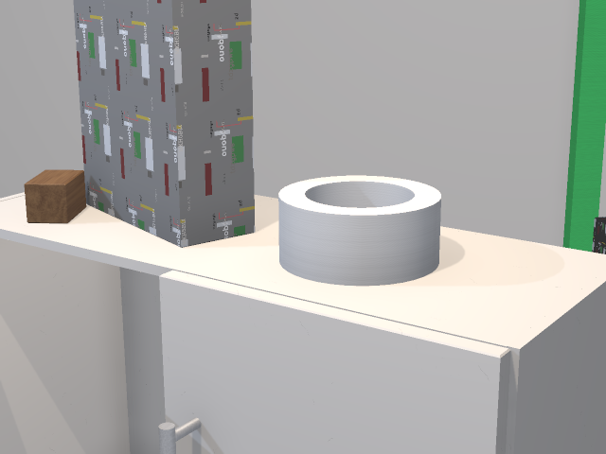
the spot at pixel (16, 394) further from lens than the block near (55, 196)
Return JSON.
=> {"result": true}
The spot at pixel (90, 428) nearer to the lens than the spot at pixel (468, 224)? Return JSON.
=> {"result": true}
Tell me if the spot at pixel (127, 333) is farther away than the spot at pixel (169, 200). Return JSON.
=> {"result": true}
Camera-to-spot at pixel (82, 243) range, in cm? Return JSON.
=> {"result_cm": 77.5}
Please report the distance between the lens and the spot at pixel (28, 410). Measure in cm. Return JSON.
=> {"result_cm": 96.1}
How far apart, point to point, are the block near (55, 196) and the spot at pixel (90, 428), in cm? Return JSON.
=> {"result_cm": 31.0}
